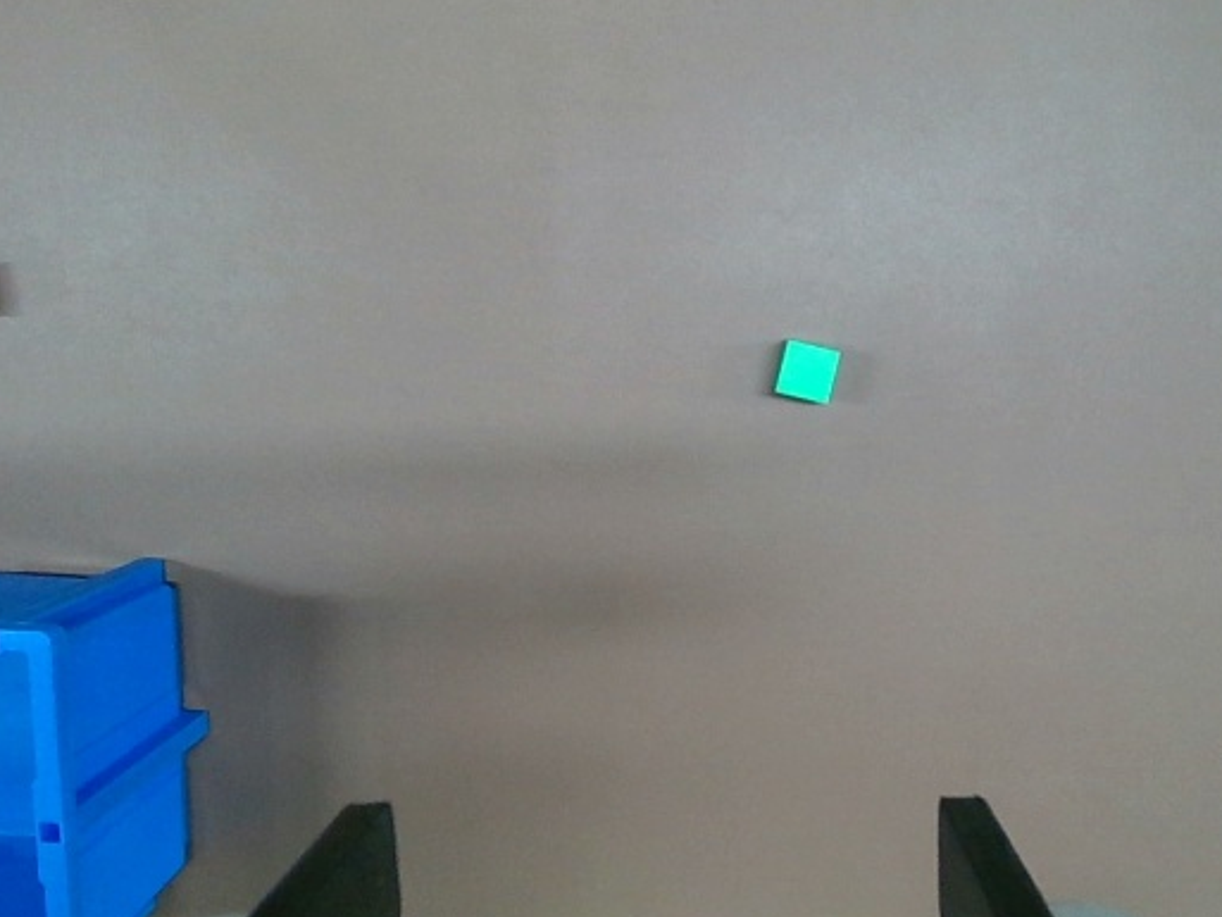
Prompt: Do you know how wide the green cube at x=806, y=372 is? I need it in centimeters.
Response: Close to 3.9 centimeters.

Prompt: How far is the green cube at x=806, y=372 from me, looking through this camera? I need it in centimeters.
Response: Its depth is about 60.6 centimeters.

